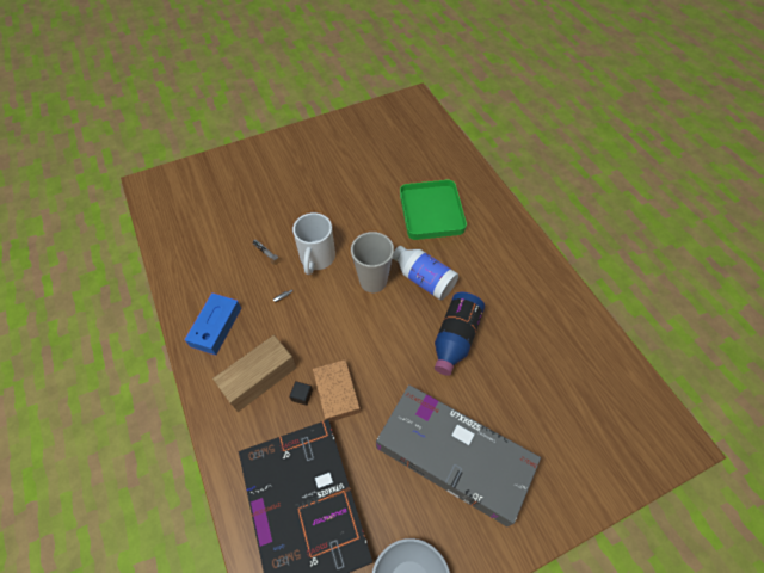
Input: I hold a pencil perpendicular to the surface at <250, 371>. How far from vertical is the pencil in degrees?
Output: 0
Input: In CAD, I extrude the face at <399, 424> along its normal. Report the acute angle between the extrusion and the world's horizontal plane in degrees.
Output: 90
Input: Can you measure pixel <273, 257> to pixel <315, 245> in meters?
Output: 0.11
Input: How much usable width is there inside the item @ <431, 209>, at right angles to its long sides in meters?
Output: 0.12
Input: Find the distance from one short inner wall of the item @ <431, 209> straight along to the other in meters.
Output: 0.13
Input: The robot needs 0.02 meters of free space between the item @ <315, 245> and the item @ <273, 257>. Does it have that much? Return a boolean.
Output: true
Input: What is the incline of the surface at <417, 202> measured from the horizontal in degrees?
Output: 0
